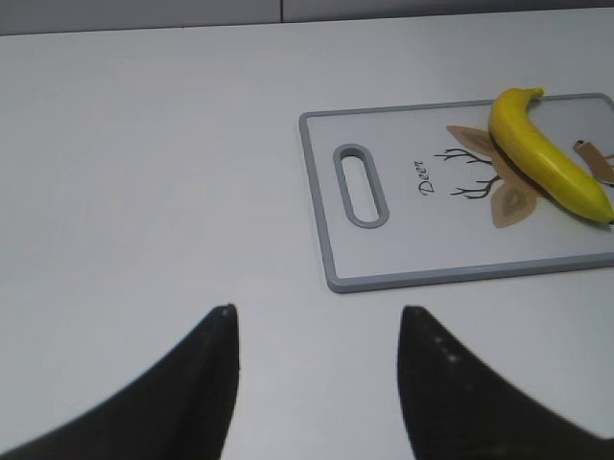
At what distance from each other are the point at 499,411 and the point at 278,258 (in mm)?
336

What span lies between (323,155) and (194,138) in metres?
0.140

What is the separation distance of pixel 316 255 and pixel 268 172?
0.364ft

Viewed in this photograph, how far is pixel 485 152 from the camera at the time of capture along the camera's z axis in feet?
1.592

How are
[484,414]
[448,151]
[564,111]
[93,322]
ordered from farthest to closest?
[564,111] > [448,151] > [93,322] > [484,414]

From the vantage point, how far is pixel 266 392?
33.2 cm

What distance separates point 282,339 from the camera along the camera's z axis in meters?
0.358

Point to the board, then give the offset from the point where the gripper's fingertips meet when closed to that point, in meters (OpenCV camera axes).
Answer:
(403, 241), offset (0.080, -0.010, 0.291)

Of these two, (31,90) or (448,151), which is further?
(31,90)

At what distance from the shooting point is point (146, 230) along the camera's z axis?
1.380ft

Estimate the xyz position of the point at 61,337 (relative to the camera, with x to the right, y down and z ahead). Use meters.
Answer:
(-0.185, 0.092, 0.355)

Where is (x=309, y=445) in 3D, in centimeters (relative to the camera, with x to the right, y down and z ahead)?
(0.0, 15.1, 31.2)

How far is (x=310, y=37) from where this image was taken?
633mm

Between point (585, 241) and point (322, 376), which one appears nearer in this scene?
point (322, 376)

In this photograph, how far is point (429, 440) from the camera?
9.4cm

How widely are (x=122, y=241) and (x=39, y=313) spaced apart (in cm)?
8.3

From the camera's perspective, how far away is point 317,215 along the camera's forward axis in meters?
0.428

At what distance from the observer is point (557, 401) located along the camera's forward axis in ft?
1.099
